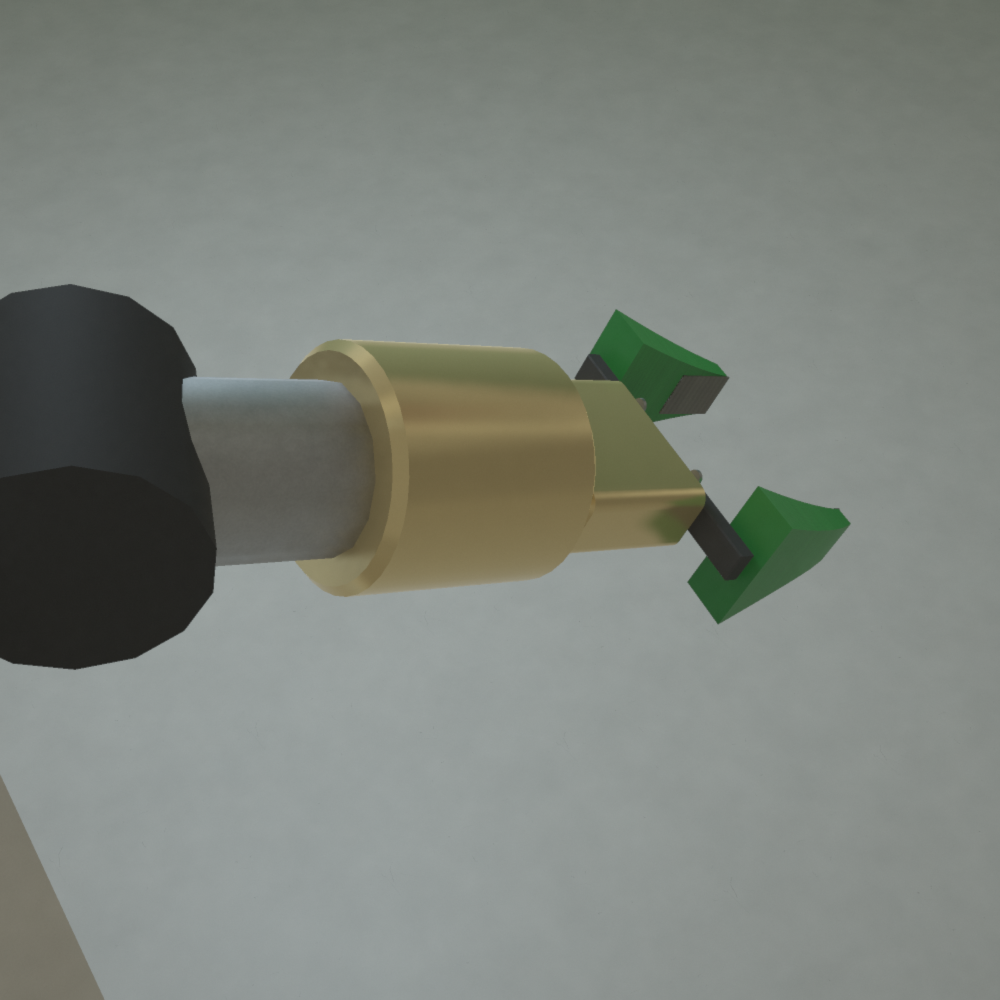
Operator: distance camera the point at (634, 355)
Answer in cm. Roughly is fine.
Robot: I'd estimate 45 cm.
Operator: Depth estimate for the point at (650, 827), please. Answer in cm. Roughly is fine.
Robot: It's roughly 127 cm from the lens.
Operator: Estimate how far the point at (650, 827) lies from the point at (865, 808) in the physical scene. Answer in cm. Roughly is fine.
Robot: ~21 cm
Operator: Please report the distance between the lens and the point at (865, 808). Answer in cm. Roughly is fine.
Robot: It's about 128 cm away.
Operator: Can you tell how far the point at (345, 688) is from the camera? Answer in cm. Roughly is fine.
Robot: 140 cm from the camera.
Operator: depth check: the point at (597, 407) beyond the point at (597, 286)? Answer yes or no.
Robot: no
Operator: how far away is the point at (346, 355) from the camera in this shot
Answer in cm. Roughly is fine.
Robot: About 36 cm from the camera.
